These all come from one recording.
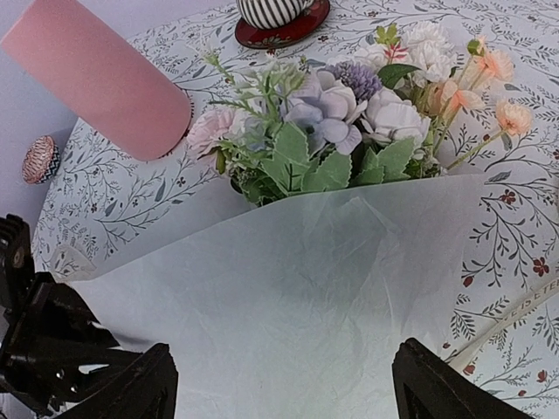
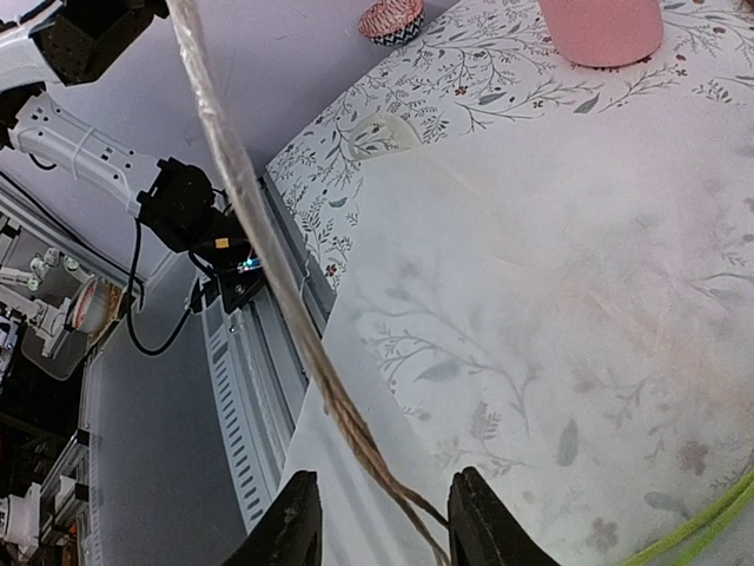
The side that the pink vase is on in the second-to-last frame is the left.
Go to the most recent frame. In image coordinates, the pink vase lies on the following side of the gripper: right.
